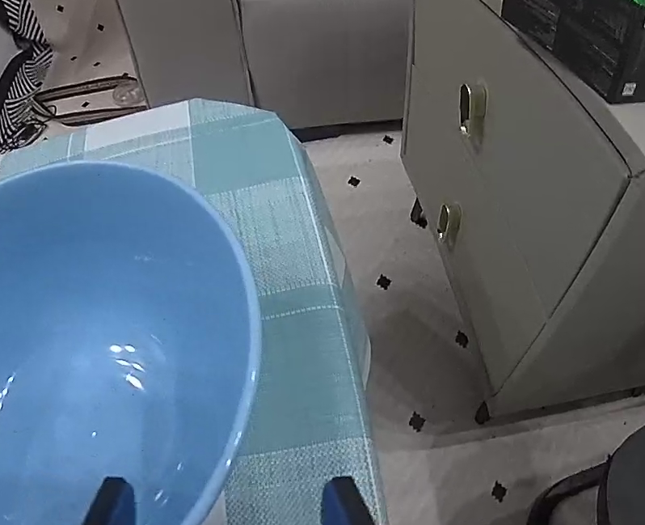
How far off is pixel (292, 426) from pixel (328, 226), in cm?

About 12.0 cm, straight-line.

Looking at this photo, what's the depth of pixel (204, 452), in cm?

Close to 15.0 cm.

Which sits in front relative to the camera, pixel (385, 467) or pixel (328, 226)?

It looks like pixel (328, 226) is nearer.

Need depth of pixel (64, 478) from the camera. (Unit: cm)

The depth is 16.2 cm.

